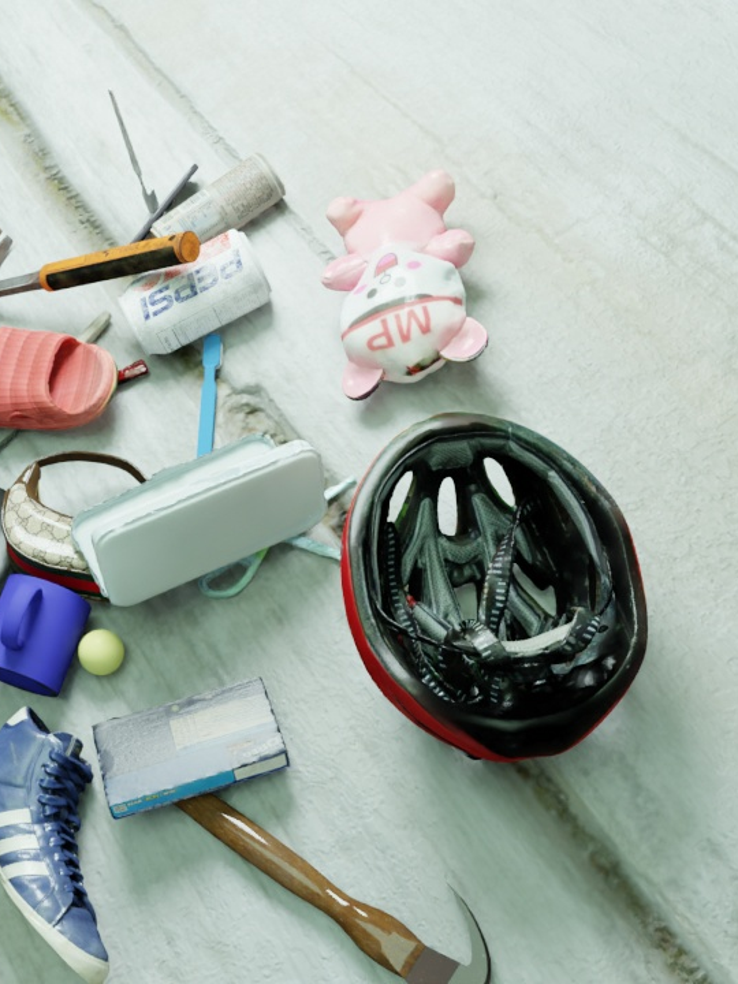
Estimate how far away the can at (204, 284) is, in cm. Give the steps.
Edge pixels: (130, 328), (259, 262)
Actual size across the line of sight ≈ 14.0 cm
Size in the image = √((259 − 130)² + (328 − 262)²) = 145 px
Focal length ≈ 1250 px
Depth = focal length × actual size ÷ size in the image = 1250 × 14.0 ÷ 145 = 120.7 cm
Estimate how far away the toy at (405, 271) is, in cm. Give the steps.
Edge pixels: (385, 198), (419, 381)
Actual size across the line of sight ≈ 17.1 cm
Size in the image = √((419 − 385)² + (381 − 198)²) = 186 px
Depth = focal length × actual size ÷ size in the image = 1250 × 17.1 ÷ 186 = 114.9 cm
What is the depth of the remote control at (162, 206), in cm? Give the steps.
Edge pixels: (194, 163), (130, 242)
Actual size across the line of sight ≈ 10.6 cm
Size in the image = √((194 − 130)² + (242 − 163)²) = 102 px
Depth = focal length × actual size ÷ size in the image = 1250 × 10.6 ÷ 102 = 129.9 cm
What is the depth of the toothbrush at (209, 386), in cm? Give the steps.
Edge pixels: (213, 333), (206, 453)
Actual size across the line of sight ≈ 11.5 cm
Size in the image = √((213 − 206)² + (453 − 333)²) = 120 px
Depth = focal length × actual size ÷ size in the image = 1250 × 11.5 ÷ 120 = 119.8 cm
